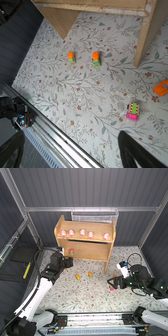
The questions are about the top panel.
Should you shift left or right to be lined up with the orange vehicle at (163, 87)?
right
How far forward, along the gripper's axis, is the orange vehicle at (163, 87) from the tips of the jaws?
approximately 164 millimetres
